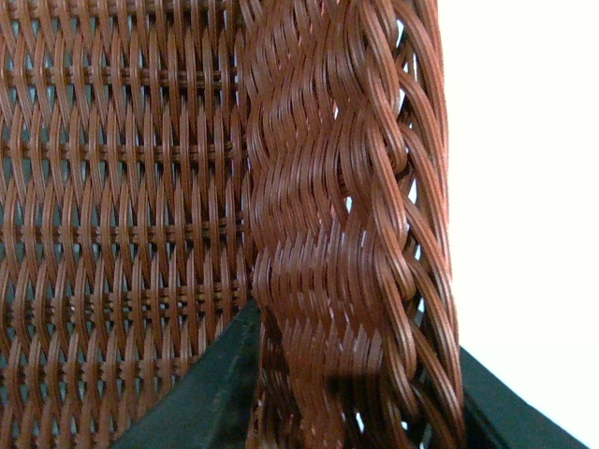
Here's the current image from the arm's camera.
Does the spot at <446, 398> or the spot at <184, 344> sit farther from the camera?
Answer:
the spot at <184, 344>
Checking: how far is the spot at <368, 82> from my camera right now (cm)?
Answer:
6.4 cm
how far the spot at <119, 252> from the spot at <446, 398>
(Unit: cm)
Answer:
11.0 cm
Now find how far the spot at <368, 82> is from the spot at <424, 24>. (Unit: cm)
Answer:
1.4 cm
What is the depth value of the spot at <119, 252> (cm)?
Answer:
12.7 cm
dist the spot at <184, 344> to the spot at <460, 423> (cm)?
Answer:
9.3 cm
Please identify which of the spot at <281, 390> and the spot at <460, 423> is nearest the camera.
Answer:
the spot at <460, 423>
